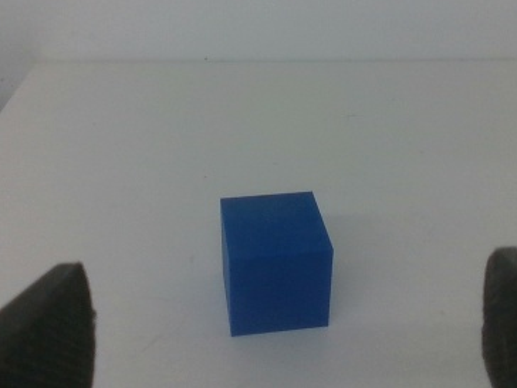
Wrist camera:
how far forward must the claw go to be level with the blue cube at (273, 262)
Around 165 millimeters.
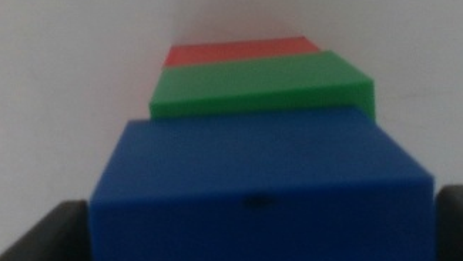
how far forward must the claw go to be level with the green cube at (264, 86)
Around 67 millimeters.
